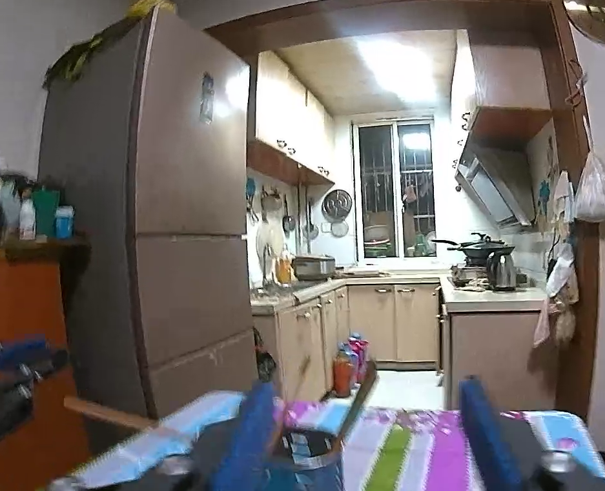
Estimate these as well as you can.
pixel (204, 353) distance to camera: 1.19 m
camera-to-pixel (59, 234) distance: 0.96 m
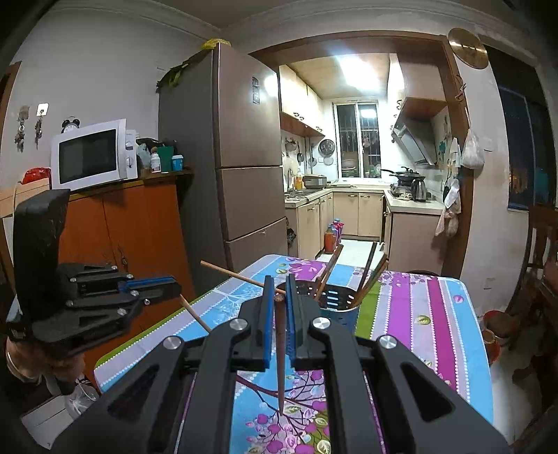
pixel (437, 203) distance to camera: 1.62 m
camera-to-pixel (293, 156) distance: 3.04 m
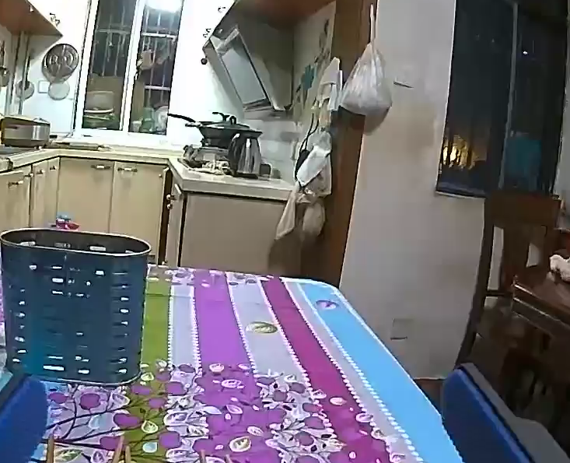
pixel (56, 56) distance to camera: 3.20 m
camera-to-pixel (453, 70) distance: 1.82 m
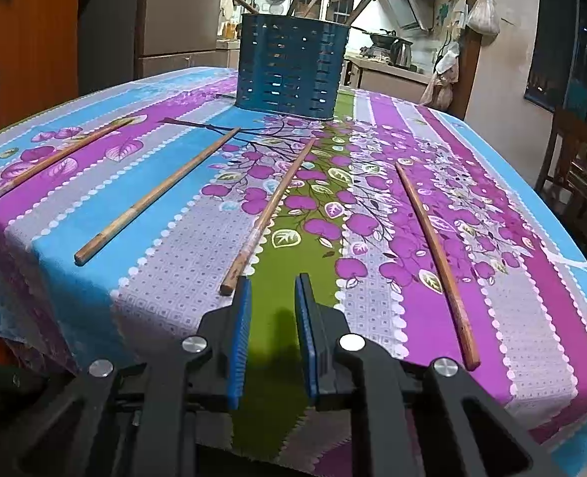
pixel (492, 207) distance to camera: 0.27 m
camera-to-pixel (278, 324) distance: 0.13 m
